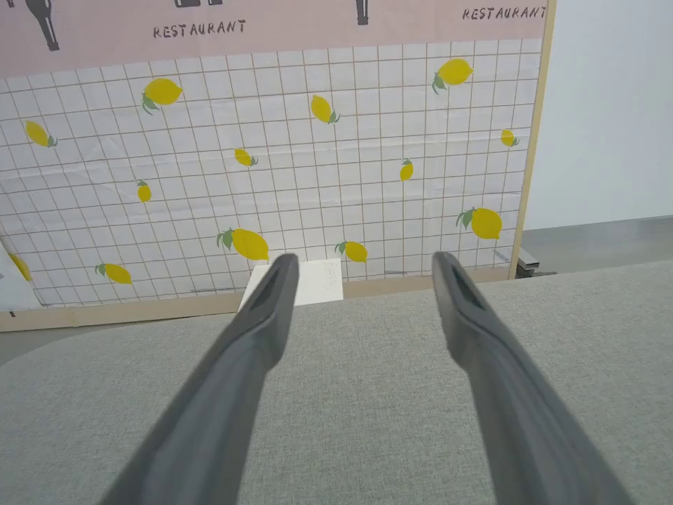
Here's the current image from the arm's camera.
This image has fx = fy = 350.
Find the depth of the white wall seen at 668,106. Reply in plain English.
Seen from the camera, the white wall seen at 668,106 lies at a depth of 90.3 cm.

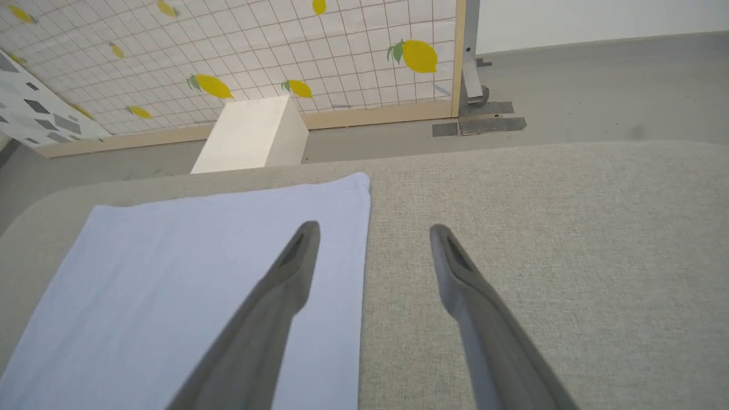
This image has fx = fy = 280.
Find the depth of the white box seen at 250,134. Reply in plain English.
Seen from the camera, the white box seen at 250,134 lies at a depth of 76.3 cm.

